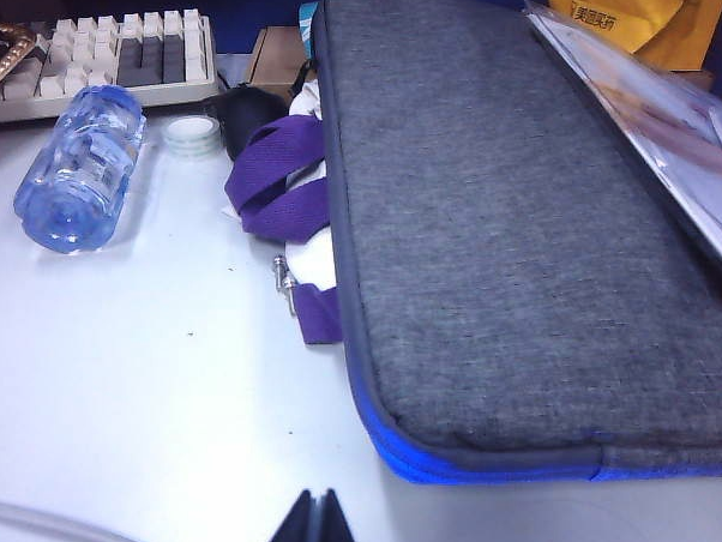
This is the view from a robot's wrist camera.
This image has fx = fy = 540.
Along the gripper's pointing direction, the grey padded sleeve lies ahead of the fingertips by 7 in.
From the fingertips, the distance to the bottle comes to 12 in.
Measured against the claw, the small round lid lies left.
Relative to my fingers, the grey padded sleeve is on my right.
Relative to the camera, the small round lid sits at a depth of 17 in.
